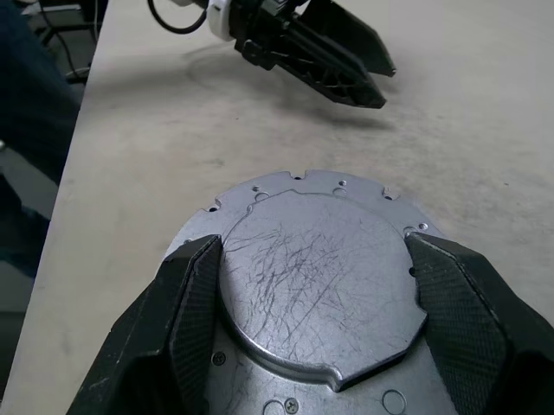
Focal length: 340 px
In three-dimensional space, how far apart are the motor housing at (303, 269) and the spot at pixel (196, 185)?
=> Around 102 mm
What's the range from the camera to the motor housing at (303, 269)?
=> Around 99 mm
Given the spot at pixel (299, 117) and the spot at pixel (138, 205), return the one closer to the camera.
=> The spot at pixel (138, 205)
